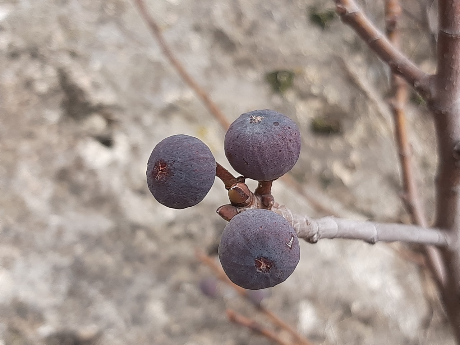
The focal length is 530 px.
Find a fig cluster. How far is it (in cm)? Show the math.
Pixel: (254, 159)
Endpoints: (197, 138), (277, 283)
Size in the image = √((277 - 197)² + (283 - 138)²) = 166 px
Real size ≈ 5.5 cm
Depth = focal length · real size / size in the image = 530 · 5.5 / 166 = 17.6 cm
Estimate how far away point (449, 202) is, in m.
0.226
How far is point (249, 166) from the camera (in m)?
0.177
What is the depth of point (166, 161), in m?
0.177
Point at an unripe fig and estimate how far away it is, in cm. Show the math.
Pixel: (259, 249)
Endpoints: (226, 274), (289, 225)
Size in the image = √((289 - 226)² + (274 - 225)²) = 80 px
Real size ≈ 2.6 cm
Depth = focal length · real size / size in the image = 530 · 2.6 / 80 = 17.2 cm
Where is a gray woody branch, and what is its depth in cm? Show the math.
Pixel: (359, 229)
Endpoints: (271, 208), (449, 239)
Size in the image = √((449 - 271)² + (239 - 208)²) = 181 px
Real size ≈ 6.9 cm
Depth = focal length · real size / size in the image = 530 · 6.9 / 181 = 20.2 cm
